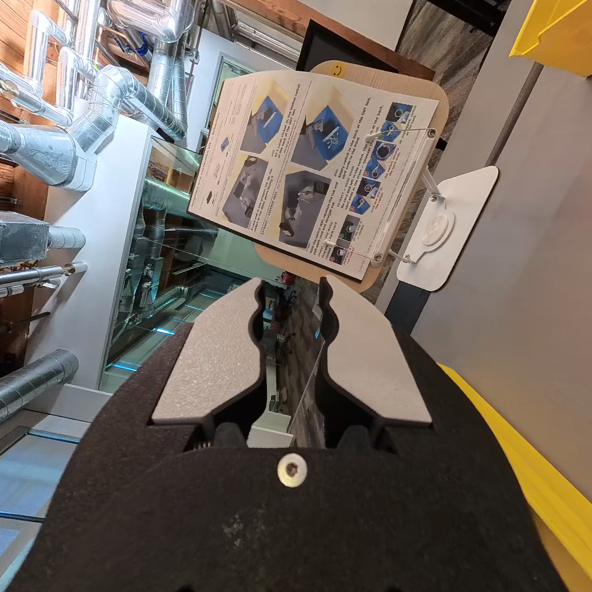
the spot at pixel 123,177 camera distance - 2.41 m
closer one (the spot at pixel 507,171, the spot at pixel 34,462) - the spot at pixel 507,171
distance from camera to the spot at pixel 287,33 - 2.37 m
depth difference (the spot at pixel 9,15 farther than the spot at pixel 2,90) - 0.42 m
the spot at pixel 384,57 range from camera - 2.37 m
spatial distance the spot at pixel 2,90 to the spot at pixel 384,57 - 2.95 m
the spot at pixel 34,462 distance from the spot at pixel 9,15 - 3.80 m
